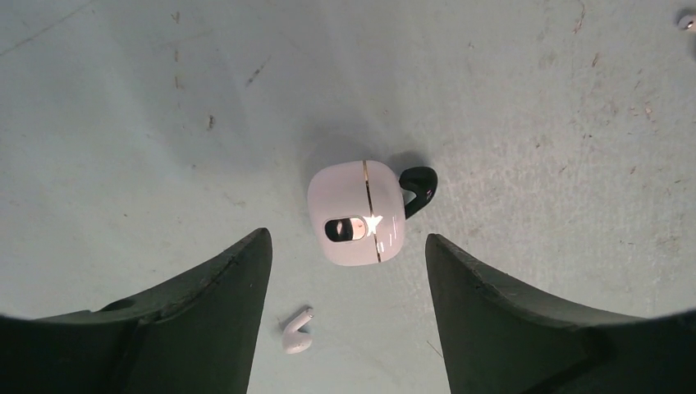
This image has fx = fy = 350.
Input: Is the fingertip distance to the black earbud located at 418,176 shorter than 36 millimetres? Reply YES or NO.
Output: NO
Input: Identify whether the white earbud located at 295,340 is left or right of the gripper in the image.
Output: I'm going with left.
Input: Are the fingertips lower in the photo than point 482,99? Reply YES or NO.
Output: YES.
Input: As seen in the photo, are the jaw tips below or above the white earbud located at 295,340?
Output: The jaw tips appear above the white earbud located at 295,340 in the photo.
